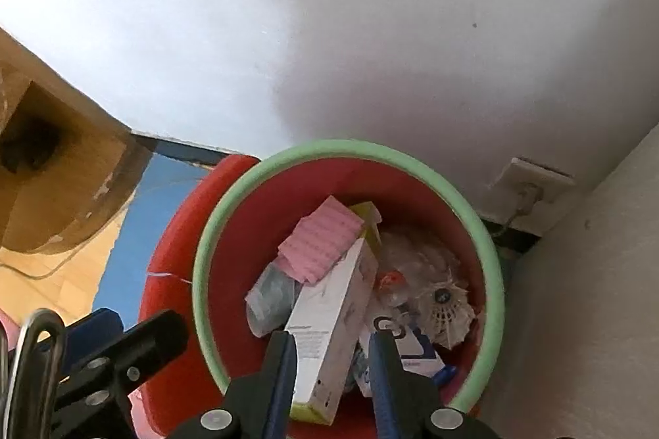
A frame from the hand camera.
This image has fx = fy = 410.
Guess how far the white box near (x=325, y=321) is from the lens.
[A] 32.1 cm
[B] 70.2 cm
[A]
What would you say the width of the white box near (x=325, y=321) is?
[A] 10.8 cm
[B] 19.6 cm
[C] 6.0 cm
[C]
